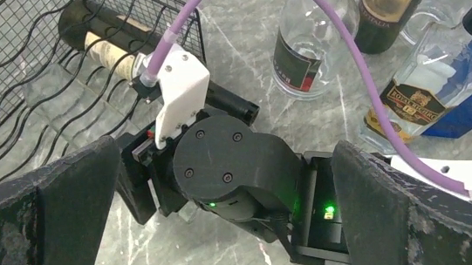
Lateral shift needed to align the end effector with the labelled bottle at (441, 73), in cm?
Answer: My estimate is 18.7 cm to the right.
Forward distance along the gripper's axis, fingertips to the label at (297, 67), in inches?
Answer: I'd say 9.7 in.
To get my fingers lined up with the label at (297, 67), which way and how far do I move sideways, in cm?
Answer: 7.4 cm to the right, more or less.
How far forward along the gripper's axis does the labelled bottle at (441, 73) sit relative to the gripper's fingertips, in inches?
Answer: I'd say 6.1 in.
